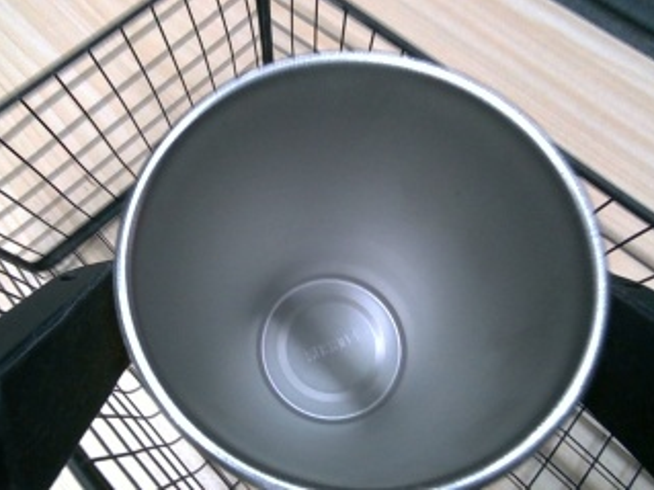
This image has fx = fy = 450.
Tell which is farther away: pixel column 605, row 394 or pixel column 501, row 58.
pixel column 501, row 58
Tell which is farther away: pixel column 113, row 396 or pixel column 64, row 349.
pixel column 113, row 396
Tell which is farther away: pixel column 648, row 193 or pixel column 66, row 435.
pixel column 648, row 193
Range to pixel column 450, row 44?
246 millimetres
